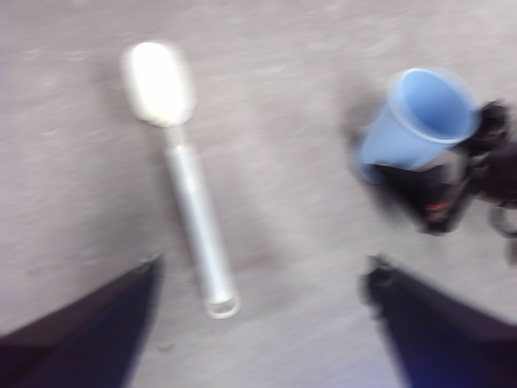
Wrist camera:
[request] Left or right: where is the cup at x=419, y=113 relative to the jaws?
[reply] right
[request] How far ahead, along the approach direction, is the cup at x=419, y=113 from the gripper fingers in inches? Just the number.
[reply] 10.9
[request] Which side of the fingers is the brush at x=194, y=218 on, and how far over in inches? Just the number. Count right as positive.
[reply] -2.5
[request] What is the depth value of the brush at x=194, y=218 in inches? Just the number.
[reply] 13.0
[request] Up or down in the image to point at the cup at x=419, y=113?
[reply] up
